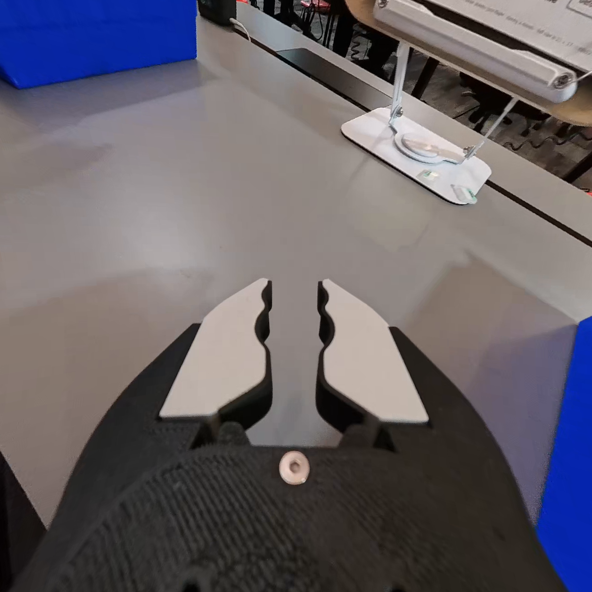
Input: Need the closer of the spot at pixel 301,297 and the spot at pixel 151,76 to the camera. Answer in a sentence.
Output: That's the spot at pixel 301,297.
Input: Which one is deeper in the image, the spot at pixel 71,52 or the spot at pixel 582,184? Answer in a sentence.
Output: That would be the spot at pixel 582,184.
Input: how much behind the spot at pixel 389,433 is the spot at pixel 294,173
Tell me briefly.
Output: 25.1 cm, approximately.
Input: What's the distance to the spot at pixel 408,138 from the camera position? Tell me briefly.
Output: Around 39.4 cm.
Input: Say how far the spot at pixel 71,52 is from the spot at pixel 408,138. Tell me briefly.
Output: About 46.2 cm apart.
